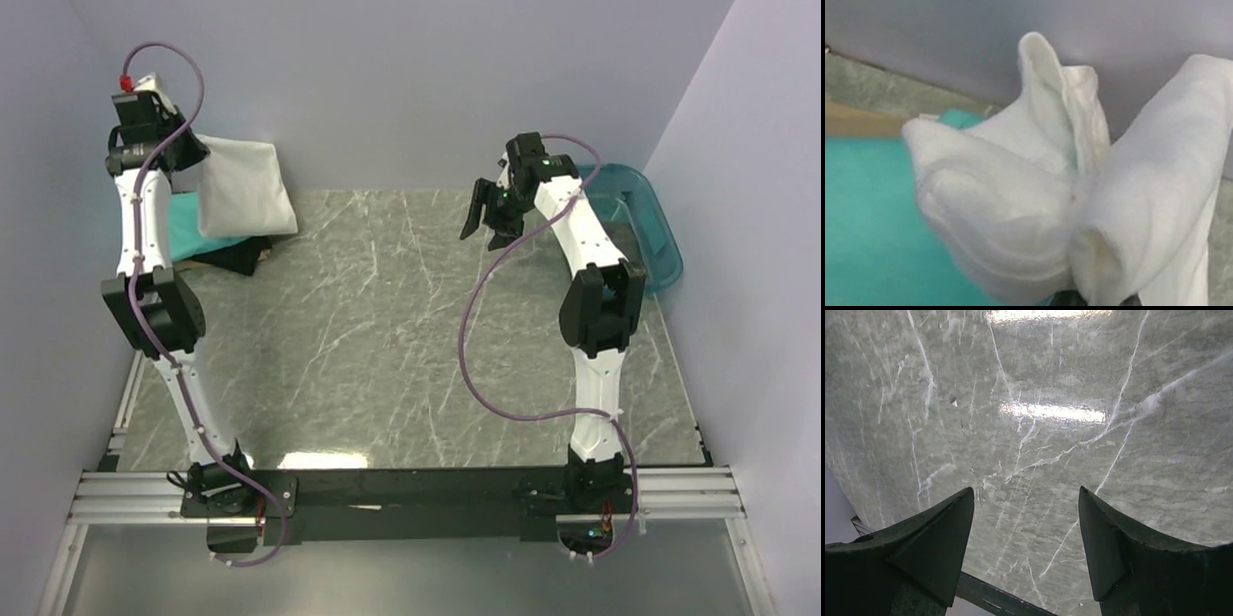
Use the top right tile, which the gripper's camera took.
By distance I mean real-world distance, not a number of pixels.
The estimated distance from the point at (975, 33) to the point at (1147, 226) is 9.4 inches.
Between the point at (1147, 226) and the point at (992, 63), the one closer to the camera is the point at (1147, 226).
In this image, the depth of the white t-shirt at (1102, 180) is roughly 6.4 inches.
Of the point at (890, 265) and the point at (1023, 236), the camera is farther from the point at (890, 265).
